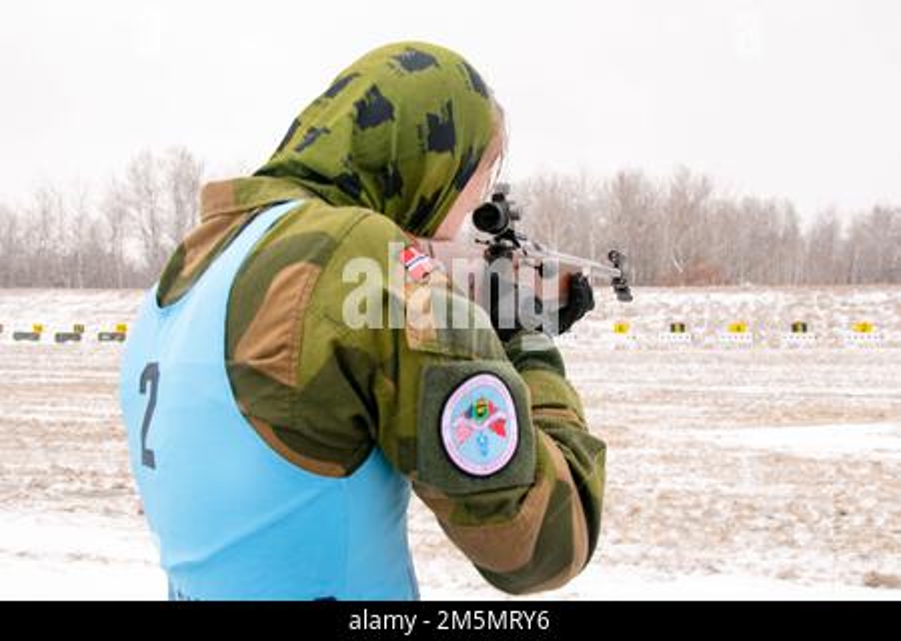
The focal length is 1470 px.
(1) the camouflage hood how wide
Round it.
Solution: 0.2 m
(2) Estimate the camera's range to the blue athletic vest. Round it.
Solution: 1.7 m
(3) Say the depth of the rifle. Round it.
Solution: 2.4 m
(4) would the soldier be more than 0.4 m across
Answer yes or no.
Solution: yes
